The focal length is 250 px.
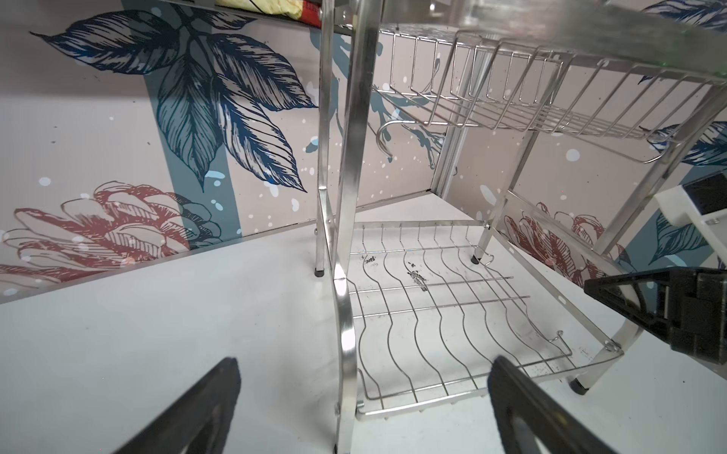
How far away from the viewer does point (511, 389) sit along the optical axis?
0.080m

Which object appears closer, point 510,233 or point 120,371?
point 120,371

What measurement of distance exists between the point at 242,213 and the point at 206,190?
0.073 metres

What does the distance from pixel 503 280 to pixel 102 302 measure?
2.033ft

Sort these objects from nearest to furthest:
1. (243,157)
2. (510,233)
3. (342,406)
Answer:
(342,406), (243,157), (510,233)

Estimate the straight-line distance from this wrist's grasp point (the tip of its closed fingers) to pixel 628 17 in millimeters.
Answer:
180

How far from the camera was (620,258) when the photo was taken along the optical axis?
0.493 metres

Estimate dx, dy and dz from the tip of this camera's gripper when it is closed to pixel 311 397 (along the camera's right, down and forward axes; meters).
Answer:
(-0.055, 0.129, 0.184)

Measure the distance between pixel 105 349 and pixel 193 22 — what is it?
1.278 feet

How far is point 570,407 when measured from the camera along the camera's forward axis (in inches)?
12.15

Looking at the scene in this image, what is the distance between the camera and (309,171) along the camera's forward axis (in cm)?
53.8

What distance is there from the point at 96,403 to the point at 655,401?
0.645 meters

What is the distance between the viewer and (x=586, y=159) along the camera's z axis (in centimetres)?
50.0

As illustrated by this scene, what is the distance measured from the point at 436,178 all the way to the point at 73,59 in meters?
0.740

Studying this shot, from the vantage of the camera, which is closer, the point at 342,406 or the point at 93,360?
the point at 342,406

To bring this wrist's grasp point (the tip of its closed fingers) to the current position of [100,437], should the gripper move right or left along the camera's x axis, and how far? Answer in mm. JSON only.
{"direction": "left", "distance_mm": 234}

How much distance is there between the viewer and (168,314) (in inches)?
13.08

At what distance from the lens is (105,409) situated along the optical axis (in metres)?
0.245

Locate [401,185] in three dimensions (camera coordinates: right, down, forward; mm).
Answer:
(112, -95, 716)

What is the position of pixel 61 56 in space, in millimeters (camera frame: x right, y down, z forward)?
(-338, -173, 287)

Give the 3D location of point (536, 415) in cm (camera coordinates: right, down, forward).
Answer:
(4.7, 4.9, 6.9)

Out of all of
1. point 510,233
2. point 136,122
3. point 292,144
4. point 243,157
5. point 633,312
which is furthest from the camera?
point 510,233

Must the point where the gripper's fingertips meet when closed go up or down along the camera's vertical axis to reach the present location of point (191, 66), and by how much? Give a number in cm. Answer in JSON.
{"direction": "up", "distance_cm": 25.3}

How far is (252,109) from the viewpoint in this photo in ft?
1.390

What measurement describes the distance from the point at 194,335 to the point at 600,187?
0.716 meters

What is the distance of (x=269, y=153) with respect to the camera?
1.549 ft
